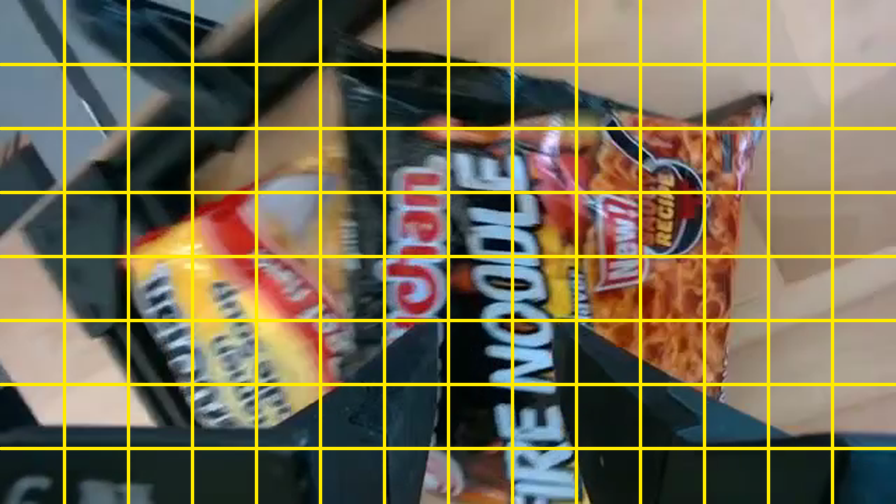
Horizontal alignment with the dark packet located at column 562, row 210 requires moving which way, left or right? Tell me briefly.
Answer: Right, judging by the image.
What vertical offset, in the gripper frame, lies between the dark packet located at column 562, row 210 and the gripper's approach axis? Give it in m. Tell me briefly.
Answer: About 0.027 m up.
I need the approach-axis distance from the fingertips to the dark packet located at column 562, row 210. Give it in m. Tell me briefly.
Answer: 0.014 m forward.
